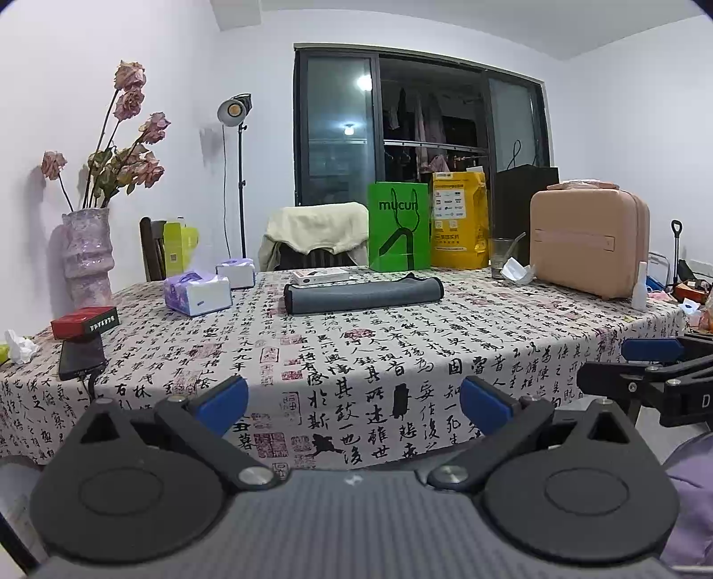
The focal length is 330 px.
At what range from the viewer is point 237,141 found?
6.195 ft

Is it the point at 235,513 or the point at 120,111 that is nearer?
the point at 235,513

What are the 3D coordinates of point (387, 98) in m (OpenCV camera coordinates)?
(0.369, -2.241, 3.287)

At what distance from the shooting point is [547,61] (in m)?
2.31

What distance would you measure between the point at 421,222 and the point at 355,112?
1.78 m

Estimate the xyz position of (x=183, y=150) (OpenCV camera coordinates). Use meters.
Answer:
(-0.894, -0.762, 1.450)

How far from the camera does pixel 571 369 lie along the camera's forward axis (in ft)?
1.32

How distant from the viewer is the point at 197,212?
1.70 m

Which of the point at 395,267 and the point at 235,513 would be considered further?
the point at 395,267

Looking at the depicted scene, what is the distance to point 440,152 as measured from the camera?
10.906ft

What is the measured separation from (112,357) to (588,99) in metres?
4.09

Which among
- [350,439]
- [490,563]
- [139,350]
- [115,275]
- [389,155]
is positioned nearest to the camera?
[490,563]

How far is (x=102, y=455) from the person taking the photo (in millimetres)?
53

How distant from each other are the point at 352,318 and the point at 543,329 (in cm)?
29.9

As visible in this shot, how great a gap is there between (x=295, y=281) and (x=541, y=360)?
0.63 meters

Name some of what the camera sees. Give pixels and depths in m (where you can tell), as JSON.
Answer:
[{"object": "small white box", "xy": [319, 276], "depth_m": 0.832}, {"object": "yellow bag", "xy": [459, 221], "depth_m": 0.971}, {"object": "glass", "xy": [499, 256]}, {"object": "red box", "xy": [85, 322], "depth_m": 0.420}, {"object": "gray towel", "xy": [363, 294], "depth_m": 0.586}, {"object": "dark phone", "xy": [81, 356], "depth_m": 0.339}]

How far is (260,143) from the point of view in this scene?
2085 millimetres

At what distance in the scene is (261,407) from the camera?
1.058 ft
